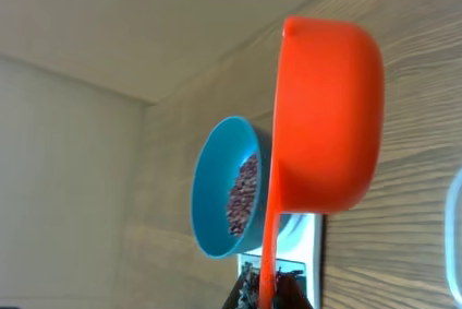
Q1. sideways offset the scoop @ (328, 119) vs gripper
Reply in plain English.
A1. Roughly 1.4cm right for the scoop @ (328, 119).

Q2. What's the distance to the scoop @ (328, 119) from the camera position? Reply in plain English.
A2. Roughly 9.2cm from the viewpoint.

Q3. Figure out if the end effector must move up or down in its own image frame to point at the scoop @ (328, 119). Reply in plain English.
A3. Camera frame says up.

